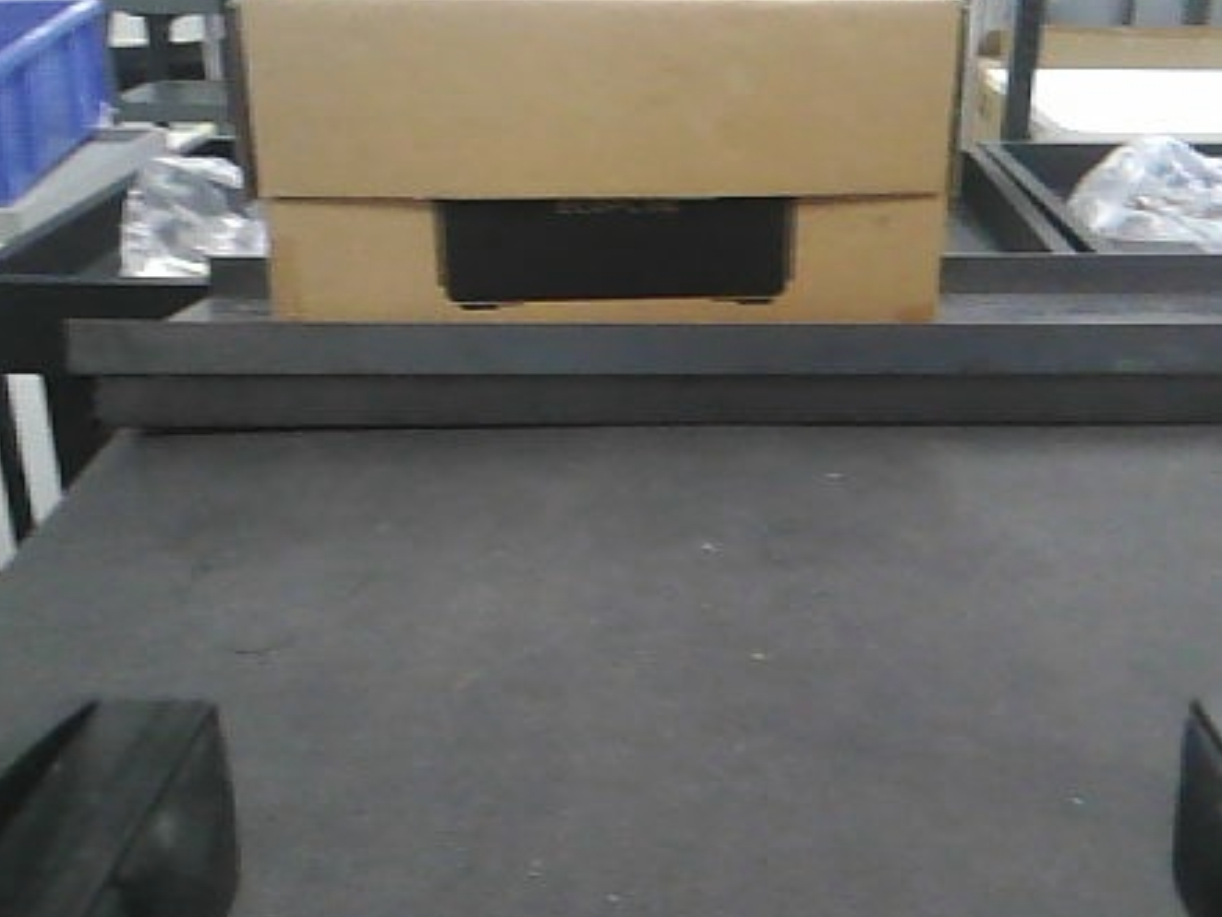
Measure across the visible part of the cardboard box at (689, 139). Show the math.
Physical span ≈ 44.1 cm
Edge pixels: (252, 136), (947, 142)
Span in pixels = sqrt((947 - 252)^2 + (142 - 136)^2) = 695 px
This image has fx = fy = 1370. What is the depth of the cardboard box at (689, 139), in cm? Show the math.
Depth = focal length * physical span / span in pixels = 1370 * 44.1 / 695 = 86.9 cm
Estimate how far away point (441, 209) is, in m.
0.891
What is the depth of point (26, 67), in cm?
148.7
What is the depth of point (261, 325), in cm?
88.5
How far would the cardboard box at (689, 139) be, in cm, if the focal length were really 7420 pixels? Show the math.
Depth = focal length * physical span / span in pixels = 7420 * 44.1 / 695 = 470.8 cm
